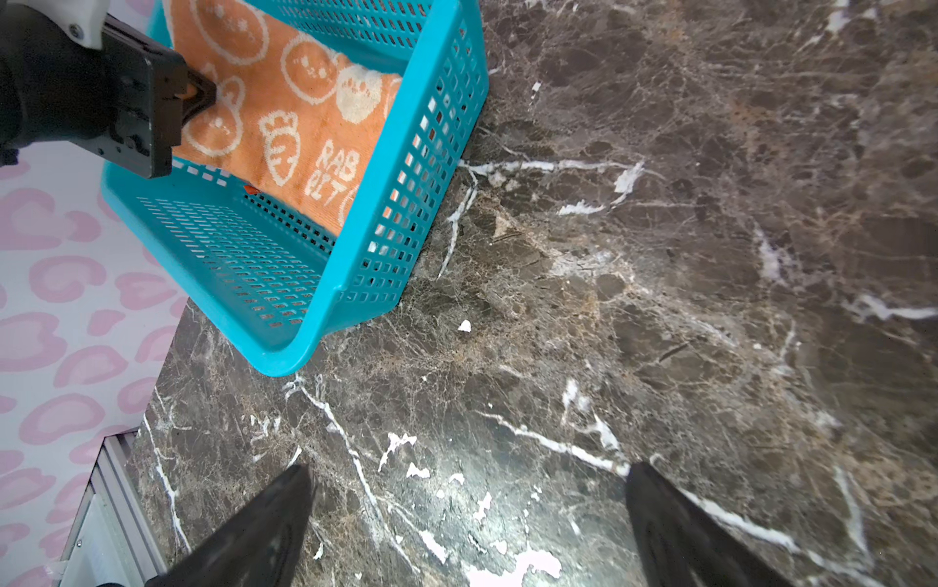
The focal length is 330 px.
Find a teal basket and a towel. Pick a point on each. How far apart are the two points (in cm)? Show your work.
Teal basket: at (285, 284), depth ~ 26.1 cm
Towel: at (291, 127), depth ~ 29.4 cm
Gap in the image plane ~ 13.3 cm
Depth gap = 29.4 - 26.1 = 3.3 cm
Distance = sqrt(gap in the image plane**2 + depth gap**2) = sqrt(13.3**2 + 3.3**2) = 13.7 cm
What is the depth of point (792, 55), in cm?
17.9
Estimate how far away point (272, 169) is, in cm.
30.1
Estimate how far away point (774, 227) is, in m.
0.17
